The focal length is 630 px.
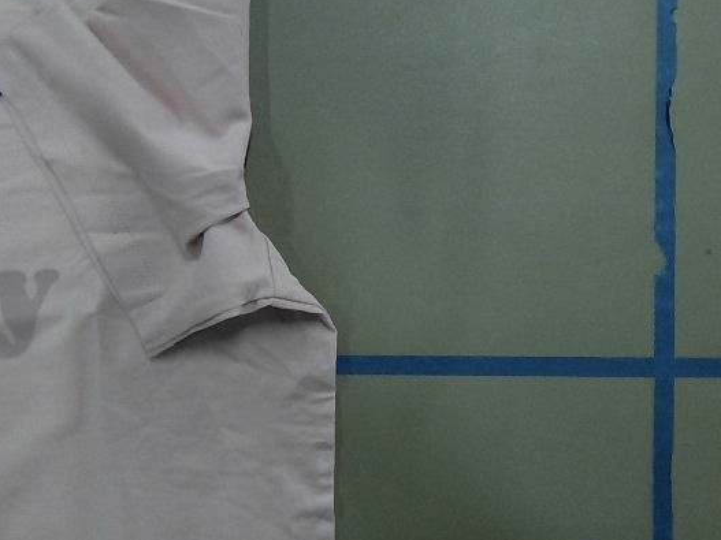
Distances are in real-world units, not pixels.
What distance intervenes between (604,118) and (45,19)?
0.28 meters

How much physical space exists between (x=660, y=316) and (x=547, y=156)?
0.10 metres

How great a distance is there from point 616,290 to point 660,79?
0.11 meters

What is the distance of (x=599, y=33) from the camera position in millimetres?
306

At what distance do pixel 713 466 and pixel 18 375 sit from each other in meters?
0.35

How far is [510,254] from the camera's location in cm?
31.0

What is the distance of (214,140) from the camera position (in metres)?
0.32

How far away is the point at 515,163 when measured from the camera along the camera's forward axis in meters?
0.31

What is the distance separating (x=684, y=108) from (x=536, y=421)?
17.1 centimetres

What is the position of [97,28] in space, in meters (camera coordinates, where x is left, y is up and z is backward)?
(0.132, 0.122, -0.320)

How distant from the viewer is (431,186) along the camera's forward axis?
0.31 metres

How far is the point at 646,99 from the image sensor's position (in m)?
0.30

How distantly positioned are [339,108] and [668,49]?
16.5 centimetres

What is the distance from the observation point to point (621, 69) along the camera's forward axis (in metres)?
0.31

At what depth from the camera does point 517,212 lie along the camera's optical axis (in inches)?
12.20

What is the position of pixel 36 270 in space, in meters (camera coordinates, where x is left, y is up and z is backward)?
(0.161, 0.000, -0.321)

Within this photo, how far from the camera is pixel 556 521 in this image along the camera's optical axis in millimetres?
311

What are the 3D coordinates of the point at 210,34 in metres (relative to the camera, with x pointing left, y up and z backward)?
(0.075, 0.118, -0.317)
